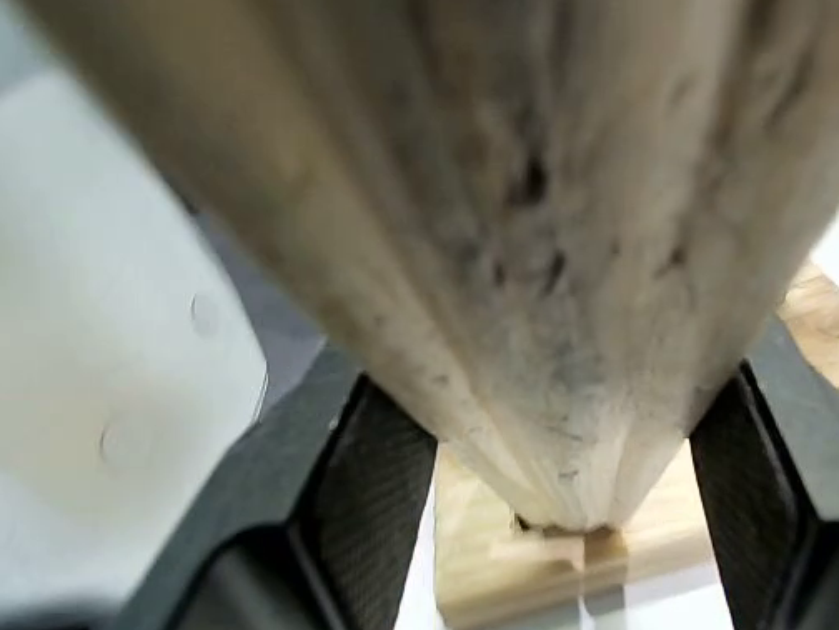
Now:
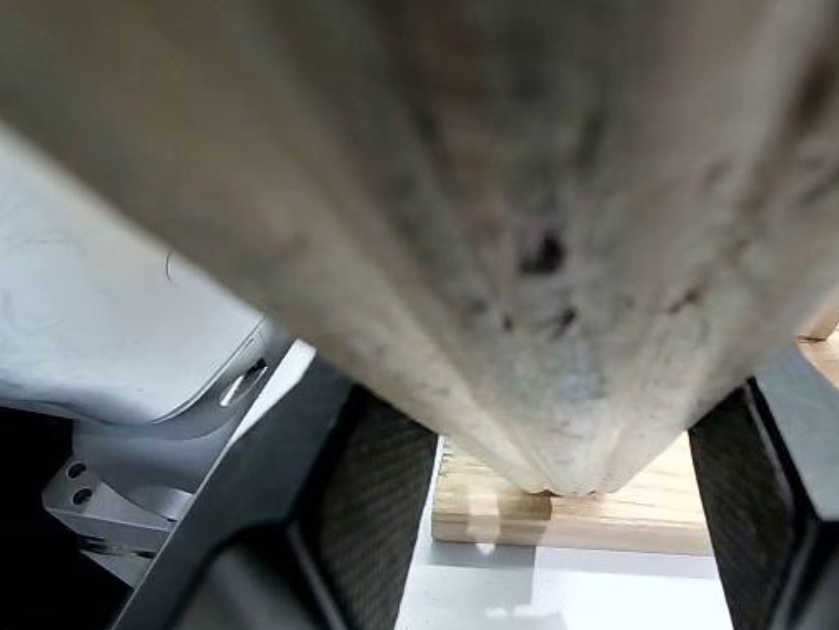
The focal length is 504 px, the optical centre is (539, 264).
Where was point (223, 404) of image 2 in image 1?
hidden
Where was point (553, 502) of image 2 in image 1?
[564, 554]
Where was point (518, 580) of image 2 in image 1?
out of view
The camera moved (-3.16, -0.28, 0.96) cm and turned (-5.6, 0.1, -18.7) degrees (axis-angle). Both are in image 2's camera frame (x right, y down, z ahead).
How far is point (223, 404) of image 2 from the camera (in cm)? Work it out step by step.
Same point in image 1: hidden, so can't triangulate
Depth ≈ 24.7 cm
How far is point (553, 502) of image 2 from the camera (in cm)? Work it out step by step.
Same point in image 1: (564, 554)
Lens distortion: small
Without the rotation = (564, 554) rotated by (5.6, -0.1, 18.7) degrees = (480, 486)
Shift in x = 480 - 553 = -73 px
Pixels from centre = 480 - 539 = -59 px
Depth = (focal length * move right - pixels from centre * move ahead) / shift = (504 * (-3.16) - (-59) * 0.96) / (-73) = (-1592.64 - (-56.64)) / (-73) = -1536 / (-73) = 21.0 cm
